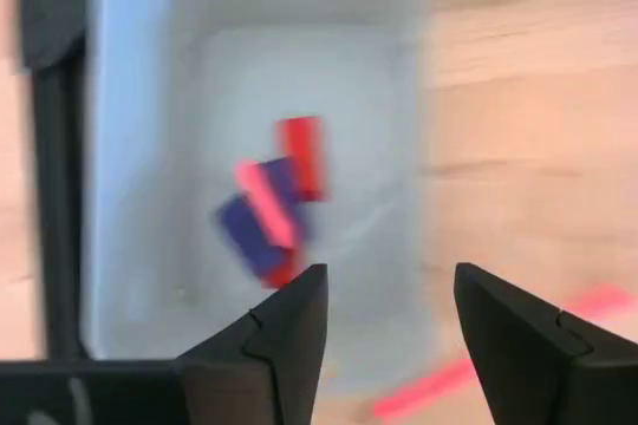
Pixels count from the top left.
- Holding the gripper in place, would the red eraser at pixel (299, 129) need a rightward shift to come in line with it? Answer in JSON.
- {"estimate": true}
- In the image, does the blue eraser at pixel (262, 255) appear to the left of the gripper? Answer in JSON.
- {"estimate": true}
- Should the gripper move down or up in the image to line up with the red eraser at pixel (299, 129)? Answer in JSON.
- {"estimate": "up"}
